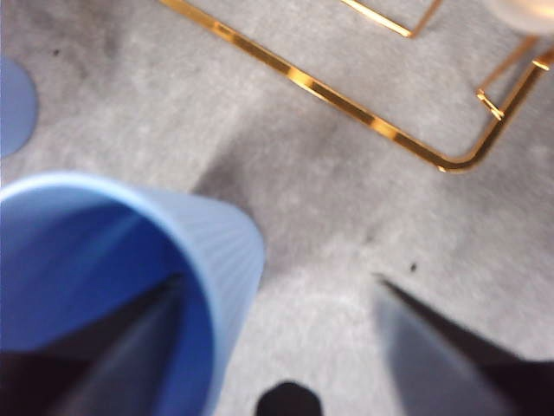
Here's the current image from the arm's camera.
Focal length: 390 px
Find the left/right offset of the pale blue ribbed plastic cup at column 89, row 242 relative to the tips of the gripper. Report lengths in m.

Left 0.076 m.

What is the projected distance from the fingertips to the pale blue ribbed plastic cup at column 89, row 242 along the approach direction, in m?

~0.023 m.

